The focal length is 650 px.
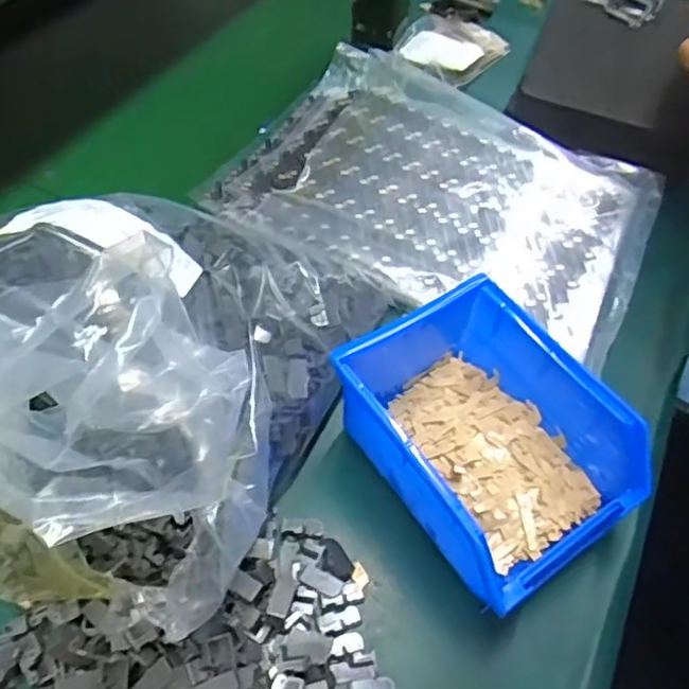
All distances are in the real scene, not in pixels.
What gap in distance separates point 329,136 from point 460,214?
128mm

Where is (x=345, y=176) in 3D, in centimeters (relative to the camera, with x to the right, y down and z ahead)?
(0.0, -12.7, 49.3)

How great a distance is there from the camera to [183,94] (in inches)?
24.96

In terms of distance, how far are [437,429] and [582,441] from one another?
7.8cm

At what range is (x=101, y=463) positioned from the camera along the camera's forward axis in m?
0.224

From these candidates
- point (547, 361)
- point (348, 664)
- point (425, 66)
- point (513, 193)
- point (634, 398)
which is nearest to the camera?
point (348, 664)

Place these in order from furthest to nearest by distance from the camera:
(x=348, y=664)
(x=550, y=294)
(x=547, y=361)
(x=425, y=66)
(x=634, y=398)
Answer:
1. (x=425, y=66)
2. (x=550, y=294)
3. (x=634, y=398)
4. (x=547, y=361)
5. (x=348, y=664)

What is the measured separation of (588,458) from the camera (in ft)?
1.142

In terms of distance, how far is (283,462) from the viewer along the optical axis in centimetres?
34.5

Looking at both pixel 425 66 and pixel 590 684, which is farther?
pixel 425 66

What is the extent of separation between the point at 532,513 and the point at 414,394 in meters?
0.095

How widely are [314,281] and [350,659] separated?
198 millimetres

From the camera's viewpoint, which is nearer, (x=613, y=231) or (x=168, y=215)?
(x=168, y=215)

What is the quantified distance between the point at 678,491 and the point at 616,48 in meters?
0.388

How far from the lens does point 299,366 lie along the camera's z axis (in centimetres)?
34.3

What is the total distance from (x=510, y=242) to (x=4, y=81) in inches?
21.63

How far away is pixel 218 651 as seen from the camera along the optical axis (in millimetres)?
293

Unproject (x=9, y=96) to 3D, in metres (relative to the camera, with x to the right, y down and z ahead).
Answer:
(-0.349, -0.258, 0.681)

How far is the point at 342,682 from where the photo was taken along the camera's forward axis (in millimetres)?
301

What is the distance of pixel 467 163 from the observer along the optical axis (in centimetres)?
51.1

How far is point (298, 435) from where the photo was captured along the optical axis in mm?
348

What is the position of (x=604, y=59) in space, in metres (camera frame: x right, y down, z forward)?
(0.225, -0.246, 0.564)

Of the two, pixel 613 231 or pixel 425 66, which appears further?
pixel 425 66
